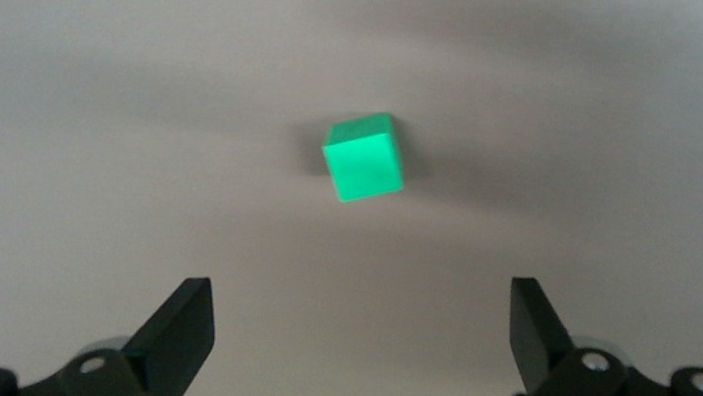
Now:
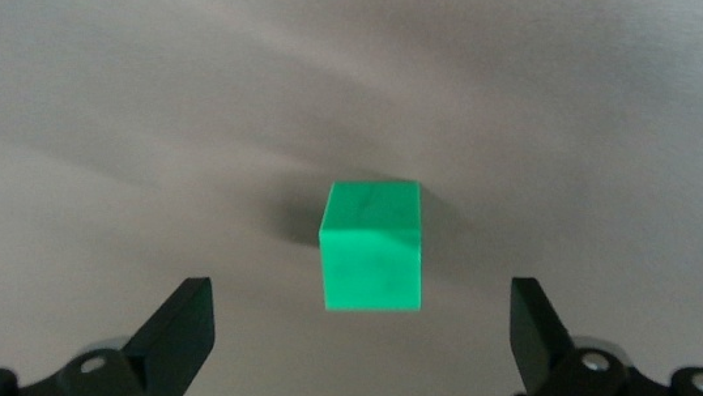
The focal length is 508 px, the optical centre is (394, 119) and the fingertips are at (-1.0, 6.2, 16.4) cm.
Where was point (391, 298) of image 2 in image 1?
[382, 185]
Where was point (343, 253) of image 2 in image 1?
[344, 158]
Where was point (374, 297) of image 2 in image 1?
[370, 187]
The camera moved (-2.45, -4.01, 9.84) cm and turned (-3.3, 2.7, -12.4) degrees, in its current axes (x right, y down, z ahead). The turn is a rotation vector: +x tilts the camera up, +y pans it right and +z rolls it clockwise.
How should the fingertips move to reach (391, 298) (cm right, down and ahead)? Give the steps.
Same point in image 1: (382, 185)
Lens distortion: small
Without the rotation = (382, 185) rotated by (3.3, -2.7, 12.4) degrees = (348, 149)
Shift in y = 149 - 298 = -149 px
Pixels from centre = 149 - 119 = 30 px
Depth = (focal length * move down - pixels from centre * move ahead) / shift = (508 * (-4.01) - 30 * 9.84) / (-149) = (-2037.08 - 295.2) / (-149) = -2332.28 / (-149) = 15.7 cm
Right of the camera = (x - centre x) * depth / focal length = (391 - 394) * 15.7 / 508 = -0.1 cm
Down from the camera = (y - centre y) * depth / focal length = (298 - 119) * 15.7 / 508 = 5.5 cm
Offset = (right, down, depth) - fingertips = (-0.1, 5.5, 15.7) - (-1.0, 6.2, 16.4) = (0.9, -0.7, -0.7) cm
Is that point where the fingertips would close? yes
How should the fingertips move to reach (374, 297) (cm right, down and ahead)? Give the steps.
Same point in image 1: (370, 187)
Lens distortion: small
Without the rotation = (370, 187) rotated by (3.3, -2.7, 12.4) degrees = (335, 149)
Shift in y = 149 - 297 = -148 px
Pixels from centre = 149 - 119 = 30 px
Depth = (focal length * move down - pixels from centre * move ahead) / shift = (508 * (-4.01) - 30 * 9.84) / (-148) = (-2037.08 - 295.2) / (-148) = -2332.28 / (-148) = 15.8 cm
Right of the camera = (x - centre x) * depth / focal length = (374 - 394) * 15.8 / 508 = -0.6 cm
Down from the camera = (y - centre y) * depth / focal length = (297 - 119) * 15.8 / 508 = 5.5 cm
Offset = (right, down, depth) - fingertips = (-0.6, 5.5, 15.8) - (-1.0, 6.2, 16.4) = (0.4, -0.7, -0.6) cm
Is that point where the fingertips would close? yes
